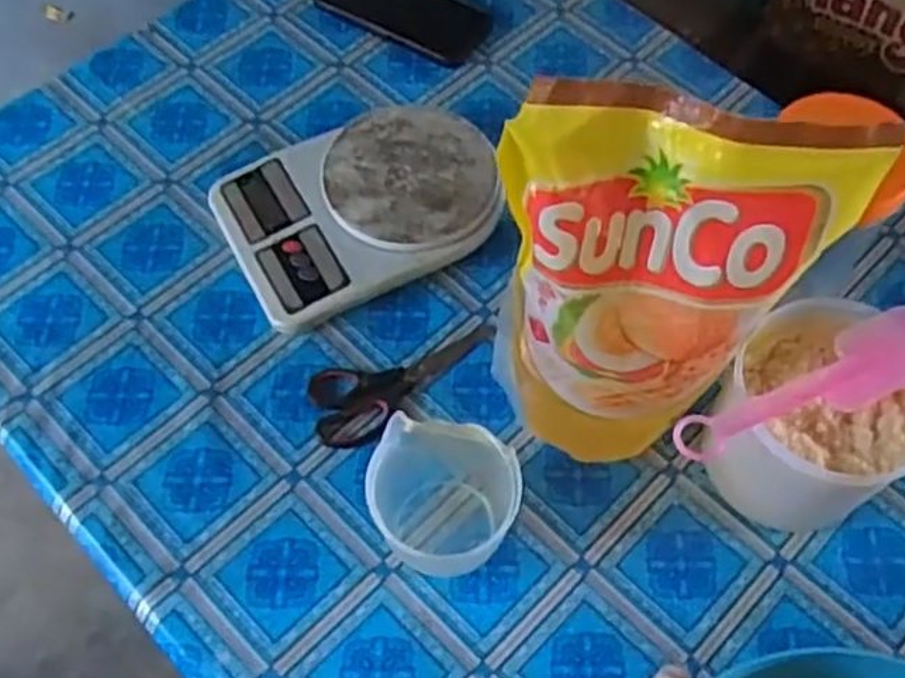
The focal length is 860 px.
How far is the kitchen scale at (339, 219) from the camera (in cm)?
70.6
